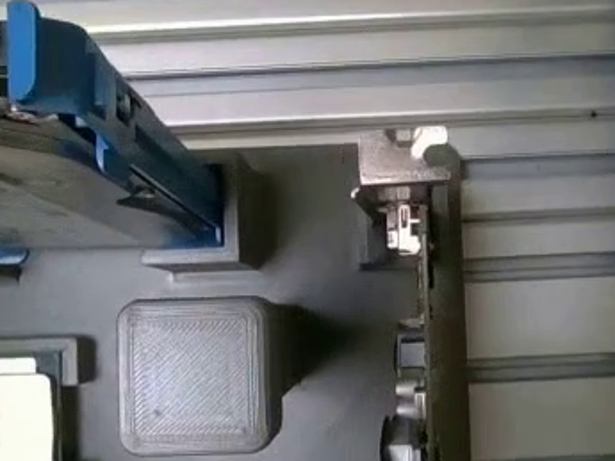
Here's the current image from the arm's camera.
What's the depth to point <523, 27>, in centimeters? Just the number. 28.2
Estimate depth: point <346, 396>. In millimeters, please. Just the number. 263
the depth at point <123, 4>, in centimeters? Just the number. 29.9
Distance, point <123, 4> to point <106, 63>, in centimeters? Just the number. 17.4
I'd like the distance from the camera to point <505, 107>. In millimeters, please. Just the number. 278
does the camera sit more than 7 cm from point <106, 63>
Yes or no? yes
